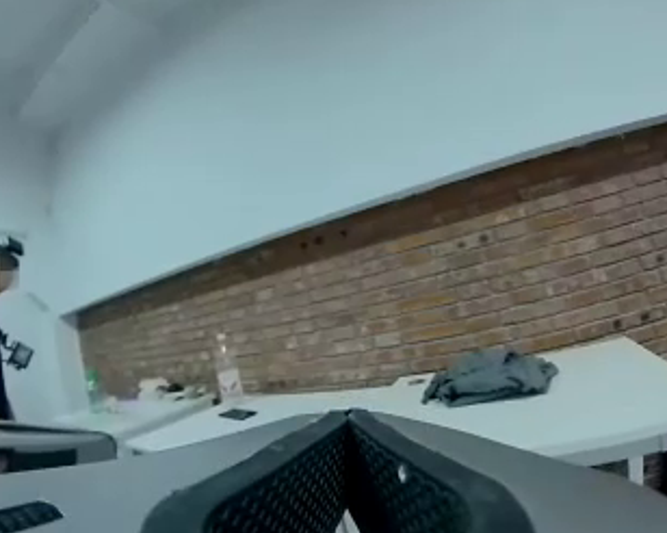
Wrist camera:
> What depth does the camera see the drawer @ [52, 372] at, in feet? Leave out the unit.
No drawer in this image
